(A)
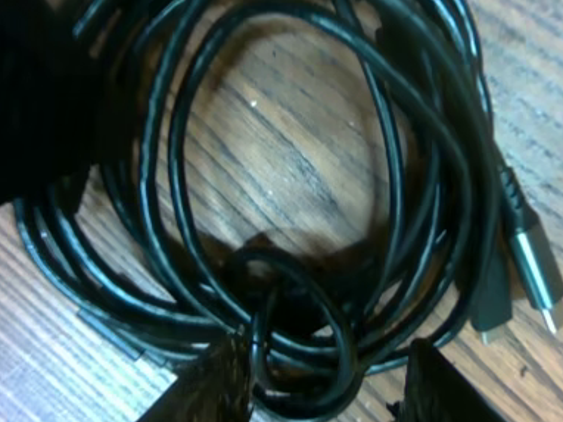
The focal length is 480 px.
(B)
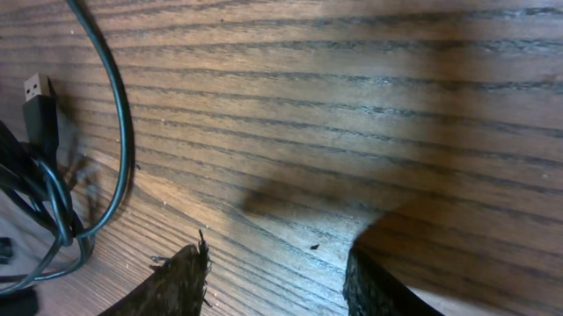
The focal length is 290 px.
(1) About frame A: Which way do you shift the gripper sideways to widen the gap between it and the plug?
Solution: left
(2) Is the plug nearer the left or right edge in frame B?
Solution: left
